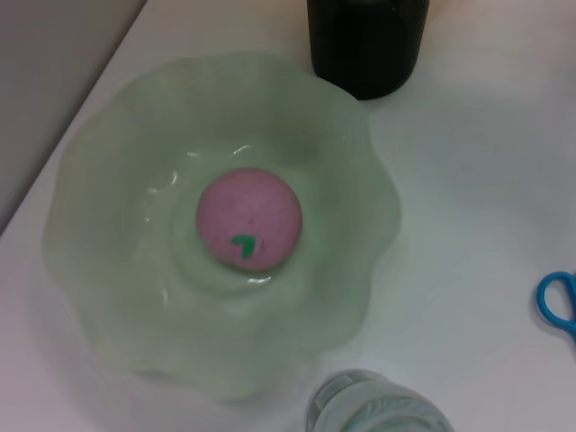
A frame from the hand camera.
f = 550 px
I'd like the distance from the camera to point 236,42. 17.3 inches
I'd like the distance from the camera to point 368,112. 16.0 inches
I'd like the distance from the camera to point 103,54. 17.3 inches
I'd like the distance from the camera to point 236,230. 13.1 inches
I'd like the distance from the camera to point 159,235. 15.4 inches
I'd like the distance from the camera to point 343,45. 14.2 inches
